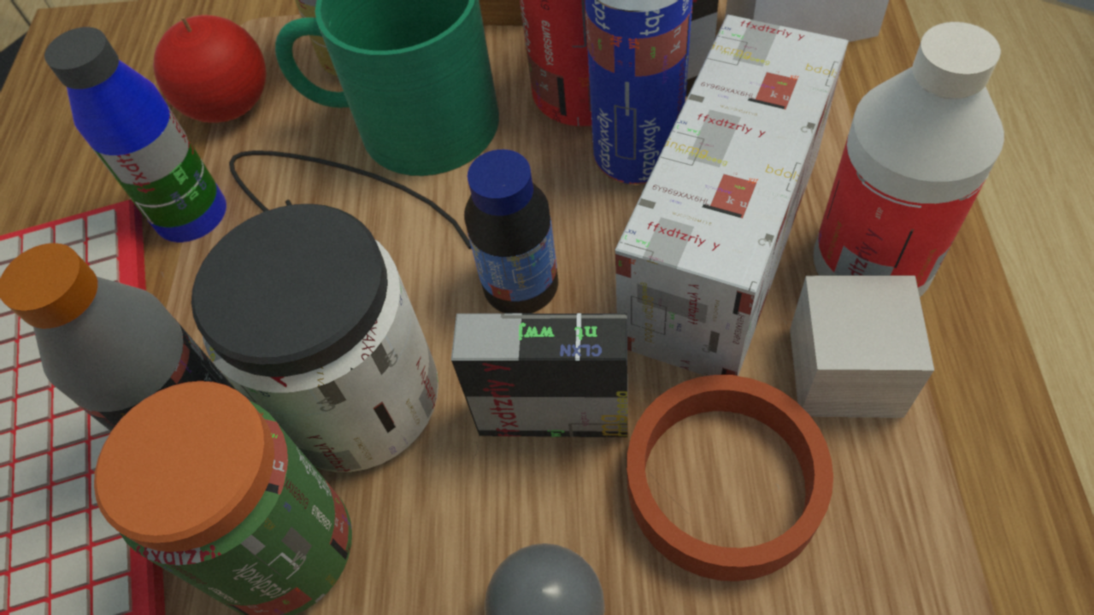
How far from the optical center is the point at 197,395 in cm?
32.9

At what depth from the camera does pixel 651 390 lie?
44.3cm

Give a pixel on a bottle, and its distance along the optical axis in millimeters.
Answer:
[510, 233], 415 millimeters

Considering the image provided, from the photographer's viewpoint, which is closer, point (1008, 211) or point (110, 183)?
point (110, 183)

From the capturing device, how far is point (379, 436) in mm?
406

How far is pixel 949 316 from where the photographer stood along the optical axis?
1.483 feet

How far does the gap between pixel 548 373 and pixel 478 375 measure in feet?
0.102

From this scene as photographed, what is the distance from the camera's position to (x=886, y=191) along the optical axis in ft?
1.265

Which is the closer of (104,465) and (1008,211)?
(104,465)

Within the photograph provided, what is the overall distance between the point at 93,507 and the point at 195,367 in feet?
0.341

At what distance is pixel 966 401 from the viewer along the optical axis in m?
0.427

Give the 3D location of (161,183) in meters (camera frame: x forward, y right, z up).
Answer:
(0.479, -0.213, 0.069)

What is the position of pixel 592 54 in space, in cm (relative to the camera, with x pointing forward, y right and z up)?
(44.5, 2.4, 13.0)

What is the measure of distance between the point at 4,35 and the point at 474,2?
5.620 ft

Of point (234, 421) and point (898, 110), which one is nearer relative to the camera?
point (234, 421)

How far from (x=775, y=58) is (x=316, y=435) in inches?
11.39

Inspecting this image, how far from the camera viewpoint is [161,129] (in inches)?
18.13

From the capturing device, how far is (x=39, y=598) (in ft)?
1.302
